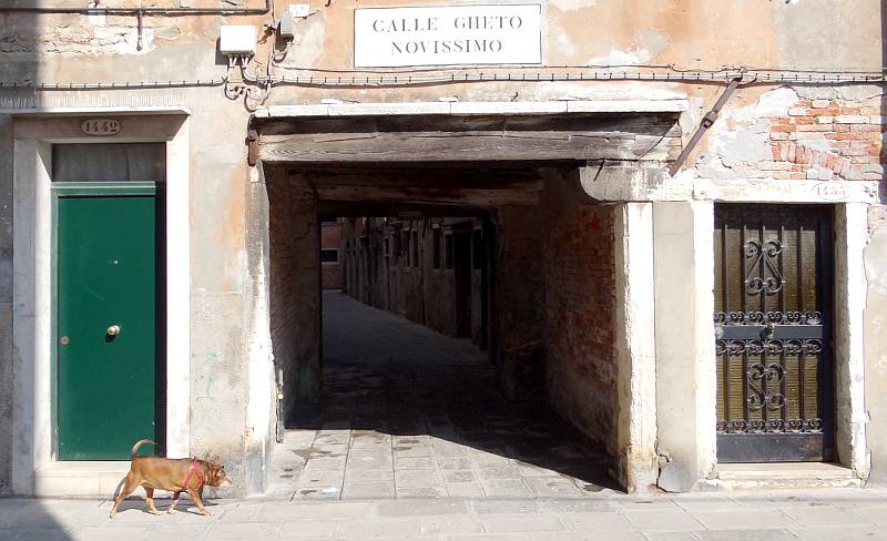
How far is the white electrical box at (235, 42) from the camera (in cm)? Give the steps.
Edges: (218, 40), (257, 40)
Physical size ≈ 26.5 cm
Size in the image = 257 - 218 = 39 px
Focal length ≈ 760 px
Depth = focal length * physical size / size in the image = 760 * 26.5 / 39 = 516.4 cm
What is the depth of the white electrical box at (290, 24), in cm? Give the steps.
Edges: (305, 4), (282, 39)
Physical size ≈ 29.0 cm
Size in the image = sqrt((305 - 282)^2 + (39 - 4)^2) = 42 px
Depth = focal length * physical size / size in the image = 760 * 29.0 / 42 = 524.8 cm
